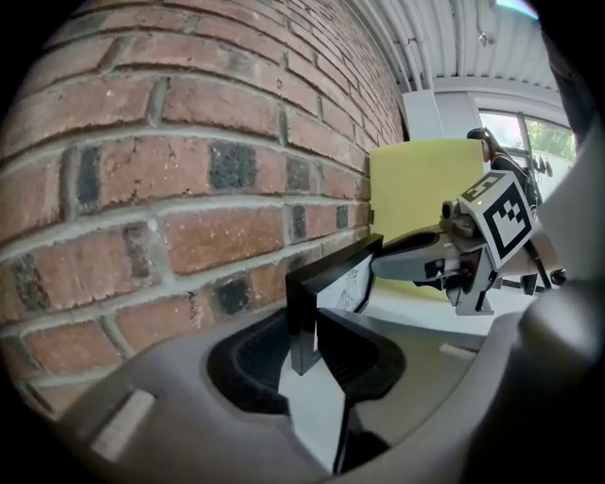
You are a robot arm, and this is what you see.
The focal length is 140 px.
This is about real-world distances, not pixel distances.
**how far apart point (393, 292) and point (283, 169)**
about 333 millimetres

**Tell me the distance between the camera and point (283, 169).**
about 141 millimetres

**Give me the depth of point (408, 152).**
about 222 millimetres

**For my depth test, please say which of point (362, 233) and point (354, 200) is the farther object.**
point (362, 233)

